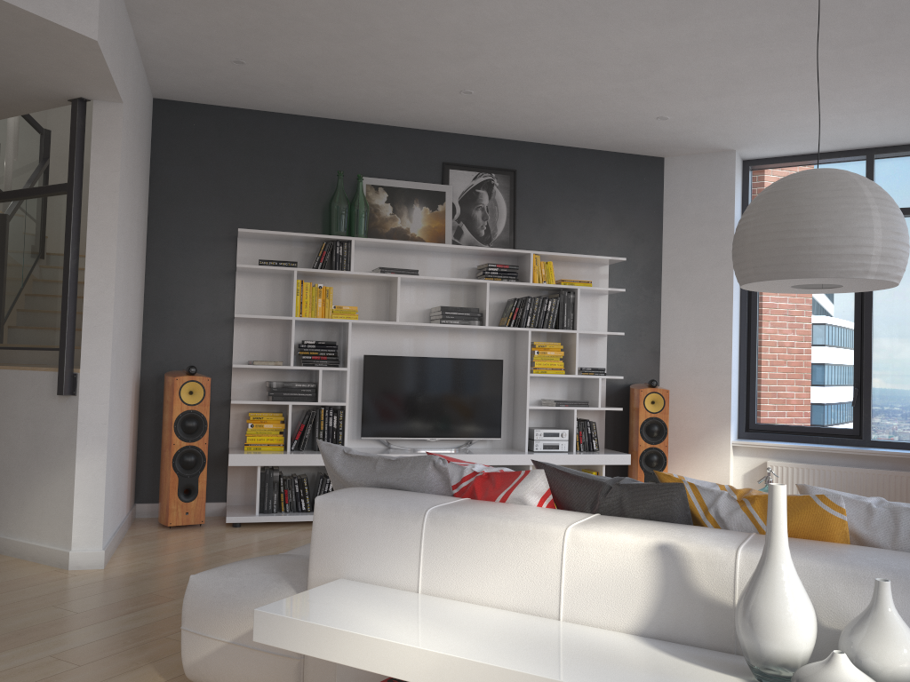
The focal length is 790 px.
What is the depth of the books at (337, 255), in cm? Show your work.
Edge pixels: (338, 240), (337, 270)
Physical size ≈ 21.8 cm
Size in pixels = √((338 − 337)² + (270 − 240)²) = 30 px
Depth = focal length × physical size / size in pixels = 790 × 21.8 / 30 = 574.1 cm
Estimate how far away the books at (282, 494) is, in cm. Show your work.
Edge pixels: (282, 472), (282, 513)
Physical size ≈ 28.5 cm
Size in pixels = 513 − 472 = 41 px
Depth = focal length × physical size / size in pixels = 790 × 28.5 / 41 = 549.1 cm
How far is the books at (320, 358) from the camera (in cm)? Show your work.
Edge pixels: (300, 357), (339, 359)
Physical size ≈ 28.2 cm
Size in pixels = √((339 − 300)² + (359 − 357)²) = 39 px
Depth = focal length × physical size / size in pixels = 790 × 28.2 / 39 = 571.2 cm
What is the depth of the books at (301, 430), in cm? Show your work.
Edge pixels: (307, 410), (293, 451)
Physical size ≈ 31.5 cm
Size in pixels = √((307 − 293)² + (451 − 410)²) = 43 px
Depth = focal length × physical size / size in pixels = 790 × 31.5 / 43 = 578.7 cm
